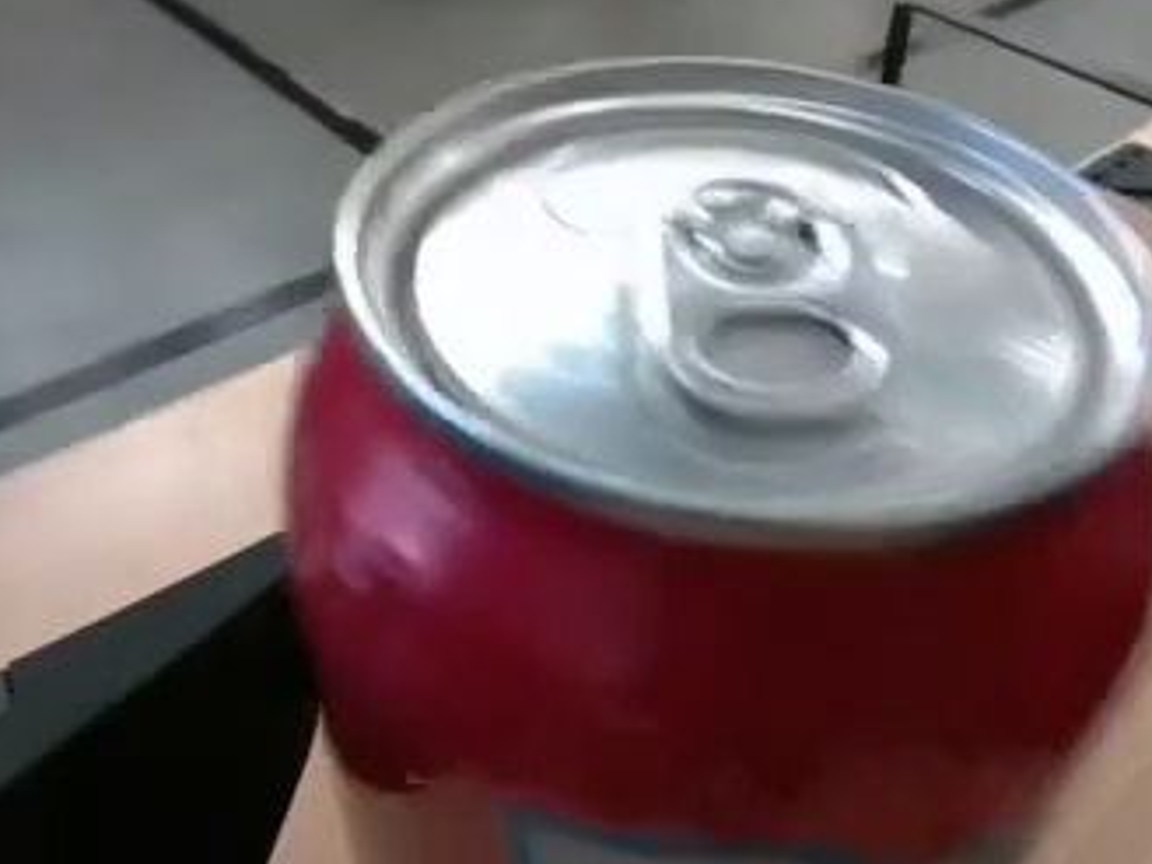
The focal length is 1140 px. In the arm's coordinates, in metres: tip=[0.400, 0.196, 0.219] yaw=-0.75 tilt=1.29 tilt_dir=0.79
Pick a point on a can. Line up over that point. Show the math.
Can: pixel (744, 449)
Going straight down, the gripper lands at: (770, 584)
Gap right in the image ≈ -0.009 m
Gap up in the image ≈ -0.026 m, after correcting for the viewing angle (in raw pixels, the point is above the landing spot)
Image right, in the arm's axes = (cos(yaw), sin(yaw)) = (cos(-0.75), sin(-0.75)) = (0.732, -0.682)
Image up, in the arm's axes = (-sin(yaw), cos(yaw)) = (0.682, 0.732)
Move = gap right × image right + gap up × image up = -0.009 × (0.732, -0.682) + (-0.026) × (0.682, 0.732) = (-0.024, -0.013) m
New position = tip + move = (0.400, 0.196) + (-0.024, -0.013) = (0.376, 0.183) m
Length of the move = √((-0.024)² + (-0.013)²) = 0.027 m
Lined up before moving (within 0.02 m)? 0.027 ≥ 0.02, so no
